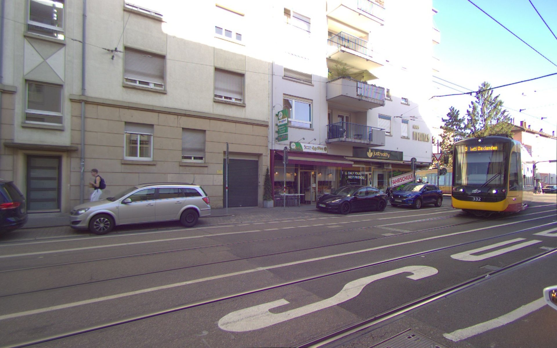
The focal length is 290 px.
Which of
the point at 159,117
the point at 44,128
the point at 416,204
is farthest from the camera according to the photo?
the point at 416,204

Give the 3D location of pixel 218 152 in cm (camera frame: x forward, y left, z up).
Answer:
(1499, 325, 119)

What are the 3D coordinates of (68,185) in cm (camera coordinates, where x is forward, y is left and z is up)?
(1148, 851, -36)

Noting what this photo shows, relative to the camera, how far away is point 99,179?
11.1 metres

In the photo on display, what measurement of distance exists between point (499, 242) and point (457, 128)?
2351 inches

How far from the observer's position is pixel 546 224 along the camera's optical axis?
988 cm

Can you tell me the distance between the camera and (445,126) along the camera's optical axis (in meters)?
57.7

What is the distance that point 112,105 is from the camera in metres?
12.3

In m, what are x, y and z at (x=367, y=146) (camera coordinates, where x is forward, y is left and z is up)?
(21.54, -6.51, 2.19)

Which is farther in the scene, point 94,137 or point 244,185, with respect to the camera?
point 244,185

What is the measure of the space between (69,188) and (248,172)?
8.28 m

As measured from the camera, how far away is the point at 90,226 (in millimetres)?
8668

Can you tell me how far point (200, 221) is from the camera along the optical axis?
1092 centimetres

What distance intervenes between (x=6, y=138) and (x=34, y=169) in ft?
4.66

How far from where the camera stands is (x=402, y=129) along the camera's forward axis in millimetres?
24137

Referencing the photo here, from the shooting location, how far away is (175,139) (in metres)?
13.8

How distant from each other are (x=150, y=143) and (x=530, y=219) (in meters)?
16.2

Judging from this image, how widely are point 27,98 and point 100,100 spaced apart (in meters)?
4.44

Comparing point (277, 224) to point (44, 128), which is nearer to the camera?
point (277, 224)

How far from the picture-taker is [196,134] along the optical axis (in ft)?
47.7

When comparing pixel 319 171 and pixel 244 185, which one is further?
pixel 319 171

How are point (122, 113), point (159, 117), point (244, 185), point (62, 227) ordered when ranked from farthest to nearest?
point (244, 185)
point (159, 117)
point (122, 113)
point (62, 227)

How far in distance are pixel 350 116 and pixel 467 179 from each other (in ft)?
36.0
